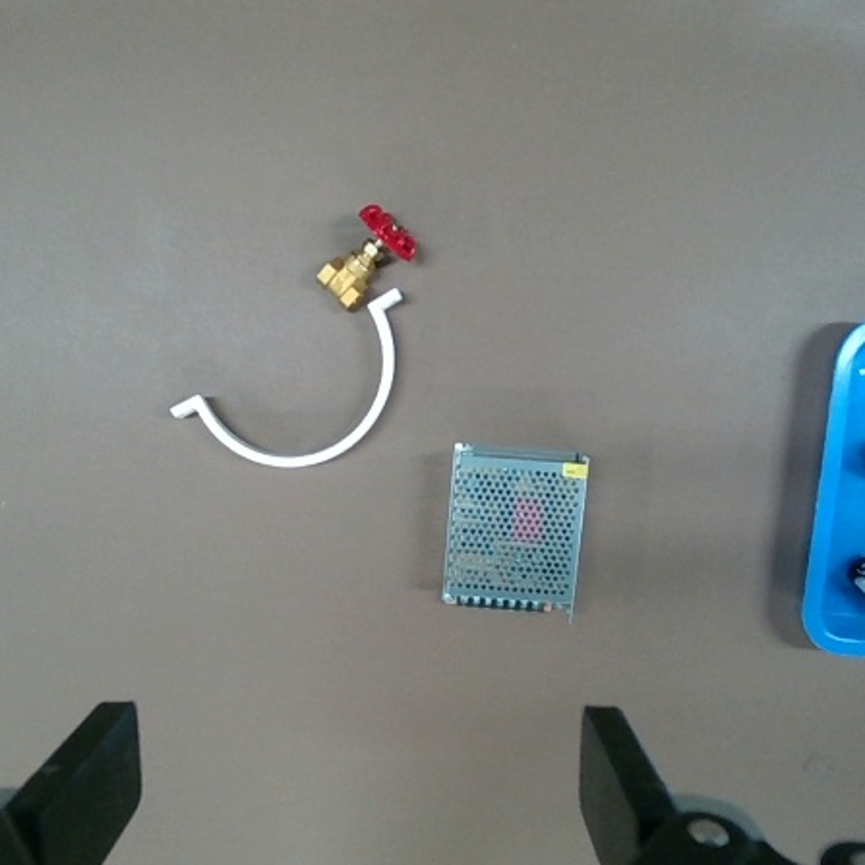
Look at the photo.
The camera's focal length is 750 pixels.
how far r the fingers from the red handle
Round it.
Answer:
The gap between the jaw tips and the red handle is about 45 centimetres.
